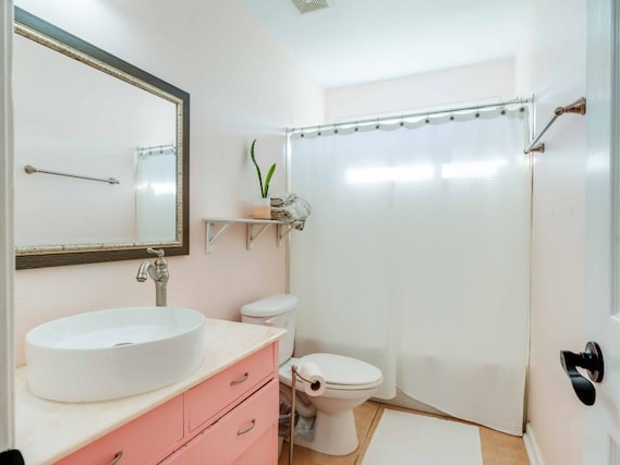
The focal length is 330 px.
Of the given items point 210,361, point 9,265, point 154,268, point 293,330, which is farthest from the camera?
point 293,330

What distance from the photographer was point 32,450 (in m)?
0.57

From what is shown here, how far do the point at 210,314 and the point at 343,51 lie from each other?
1.96 m

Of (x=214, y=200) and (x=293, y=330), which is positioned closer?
(x=214, y=200)

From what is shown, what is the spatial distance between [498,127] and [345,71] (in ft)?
4.10

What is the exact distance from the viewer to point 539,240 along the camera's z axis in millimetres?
1697

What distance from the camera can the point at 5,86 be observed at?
0.42m

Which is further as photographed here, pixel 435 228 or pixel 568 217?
pixel 435 228

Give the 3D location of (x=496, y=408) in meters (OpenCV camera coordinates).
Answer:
(1.08, 1.03, 1.96)

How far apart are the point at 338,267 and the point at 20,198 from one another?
172 cm

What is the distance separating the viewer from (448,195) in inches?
80.5

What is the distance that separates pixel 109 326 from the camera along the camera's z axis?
3.46 ft

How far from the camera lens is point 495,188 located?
1.94 m

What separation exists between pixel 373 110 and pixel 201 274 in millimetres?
2072

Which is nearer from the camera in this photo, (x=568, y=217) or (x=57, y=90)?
(x=57, y=90)

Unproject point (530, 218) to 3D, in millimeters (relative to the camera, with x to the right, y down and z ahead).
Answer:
(1226, -79, 1874)

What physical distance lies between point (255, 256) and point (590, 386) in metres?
1.66

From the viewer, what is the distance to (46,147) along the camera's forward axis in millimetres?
971

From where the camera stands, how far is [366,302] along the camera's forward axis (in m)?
2.20

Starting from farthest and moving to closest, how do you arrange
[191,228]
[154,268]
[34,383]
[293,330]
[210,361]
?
[293,330] > [191,228] > [154,268] > [210,361] > [34,383]

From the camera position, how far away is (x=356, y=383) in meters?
1.65

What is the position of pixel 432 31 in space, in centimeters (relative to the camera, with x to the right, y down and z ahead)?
(77, -127, 211)

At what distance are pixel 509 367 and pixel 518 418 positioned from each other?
0.29m
